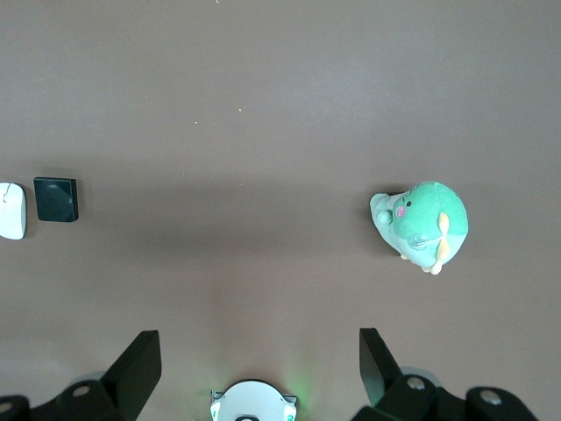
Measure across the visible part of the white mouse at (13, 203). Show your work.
True size ≈ 11.0 cm
Opposite edges: (13, 183), (13, 239)
Apparent size = 239 - 183 = 56 px
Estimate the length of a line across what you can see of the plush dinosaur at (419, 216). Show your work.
True size ≈ 11.4 cm
Opposite edges: (398, 195), (456, 253)
Apparent size = √((456 - 398)² + (253 - 195)²) = 82 px
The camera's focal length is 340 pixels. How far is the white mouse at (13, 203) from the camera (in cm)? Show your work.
Depth = focal length · true size / apparent size = 340 · 11.0 / 56 = 66.8 cm
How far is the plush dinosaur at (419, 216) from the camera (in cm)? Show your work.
Depth = focal length · true size / apparent size = 340 · 11.4 / 82 = 47.3 cm
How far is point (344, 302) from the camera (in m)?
0.684
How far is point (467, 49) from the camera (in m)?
0.565
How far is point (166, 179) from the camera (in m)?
0.640
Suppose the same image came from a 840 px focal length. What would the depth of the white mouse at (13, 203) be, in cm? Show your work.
Depth = focal length · true size / apparent size = 840 · 11.0 / 56 = 165.0 cm
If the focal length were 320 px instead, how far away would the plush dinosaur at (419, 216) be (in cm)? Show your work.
Depth = focal length · true size / apparent size = 320 · 11.4 / 82 = 44.5 cm
